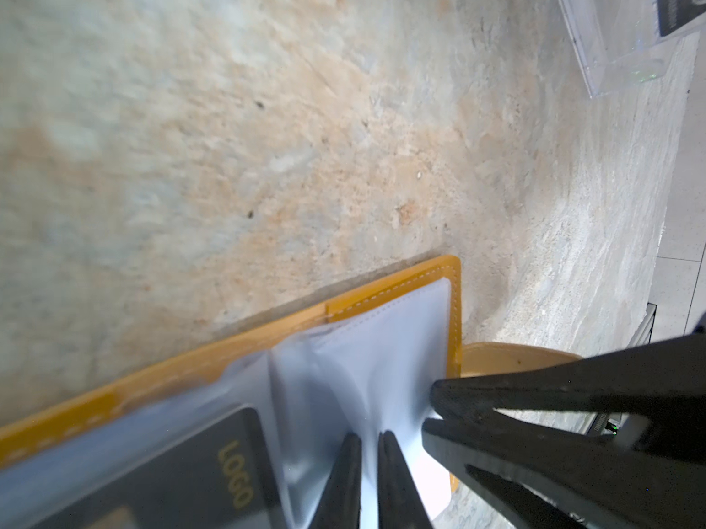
Relative to my fingers, the black Vip credit card at (174,501) is on my left.
